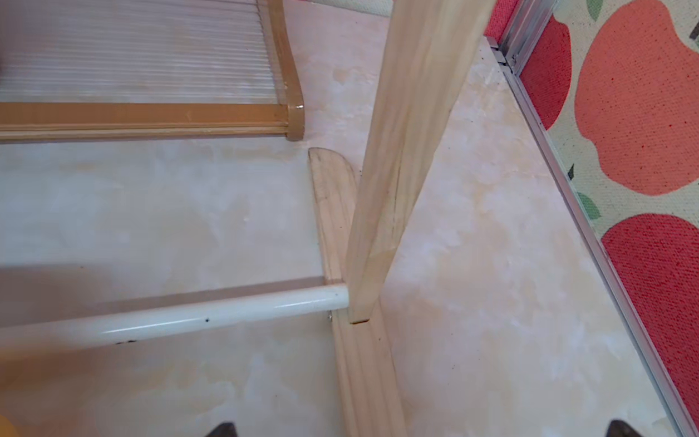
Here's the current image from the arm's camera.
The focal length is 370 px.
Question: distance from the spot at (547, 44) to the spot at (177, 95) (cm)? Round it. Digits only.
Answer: 44

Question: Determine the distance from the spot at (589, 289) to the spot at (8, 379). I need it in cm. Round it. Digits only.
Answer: 35

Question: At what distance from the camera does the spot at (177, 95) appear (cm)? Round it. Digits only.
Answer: 30

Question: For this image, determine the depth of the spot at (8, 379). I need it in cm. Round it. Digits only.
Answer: 19

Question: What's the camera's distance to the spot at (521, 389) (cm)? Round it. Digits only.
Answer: 22

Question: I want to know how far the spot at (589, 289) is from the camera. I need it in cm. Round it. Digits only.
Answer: 27

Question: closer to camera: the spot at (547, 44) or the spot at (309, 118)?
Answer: spot at (309, 118)

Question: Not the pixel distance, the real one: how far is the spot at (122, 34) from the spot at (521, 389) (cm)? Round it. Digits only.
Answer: 38

